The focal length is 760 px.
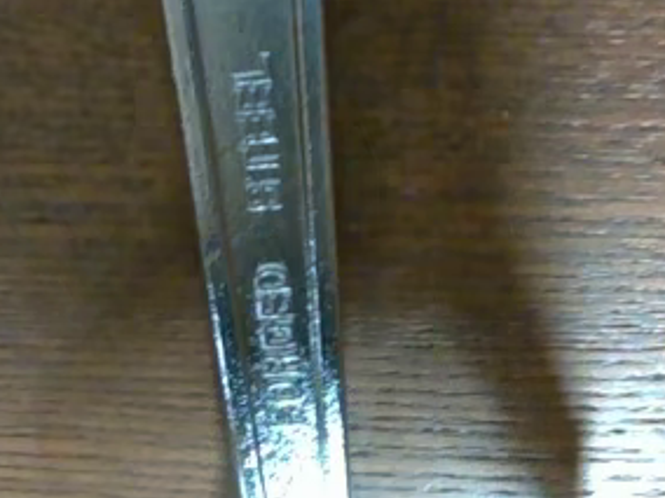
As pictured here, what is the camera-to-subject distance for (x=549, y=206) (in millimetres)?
94

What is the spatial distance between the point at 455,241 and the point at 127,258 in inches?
1.61

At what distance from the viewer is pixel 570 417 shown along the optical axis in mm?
102

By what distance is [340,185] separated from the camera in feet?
0.303

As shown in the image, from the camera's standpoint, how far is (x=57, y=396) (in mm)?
99

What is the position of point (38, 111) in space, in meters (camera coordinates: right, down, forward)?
(-0.035, -0.017, 0.089)

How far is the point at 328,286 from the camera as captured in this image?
0.304ft

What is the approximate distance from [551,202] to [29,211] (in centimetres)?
6.4

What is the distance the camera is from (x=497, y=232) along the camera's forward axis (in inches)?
3.73

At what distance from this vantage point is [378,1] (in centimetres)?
8.7

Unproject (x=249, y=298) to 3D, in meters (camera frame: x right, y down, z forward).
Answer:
(-0.010, 0.006, 0.092)

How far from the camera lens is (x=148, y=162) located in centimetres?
9.1

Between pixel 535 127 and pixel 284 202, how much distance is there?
3.1cm

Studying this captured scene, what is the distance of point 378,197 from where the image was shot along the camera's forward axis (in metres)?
0.093

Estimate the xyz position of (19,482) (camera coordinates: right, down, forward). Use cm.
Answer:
(-4.4, 3.3, 10.3)

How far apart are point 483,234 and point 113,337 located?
1.93 inches

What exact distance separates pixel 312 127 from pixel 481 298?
1.20 inches
